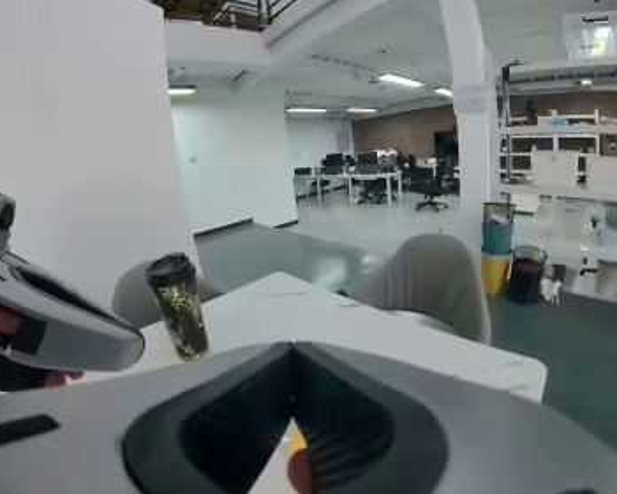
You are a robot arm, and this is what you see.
Operator: i need the depth for the spot at pixel (210, 80)
A. 6 ft
B. 12 ft
Robot: B
Operator: Report the depth value at the spot at pixel (233, 11).
A. 9 ft
B. 6 ft
Robot: A
Operator: What depth does the camera see the spot at pixel (360, 134) at?
A. 19 ft
B. 126 ft
C. 36 ft
D. 67 ft
Robot: A
